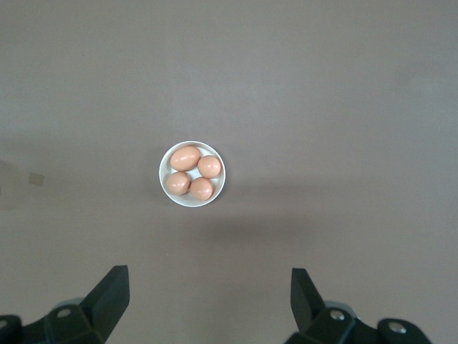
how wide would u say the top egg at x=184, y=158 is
4.5 centimetres.
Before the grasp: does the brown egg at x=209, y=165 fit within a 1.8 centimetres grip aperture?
No.
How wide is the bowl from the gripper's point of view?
12.1 centimetres.
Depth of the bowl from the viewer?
51.2 centimetres.
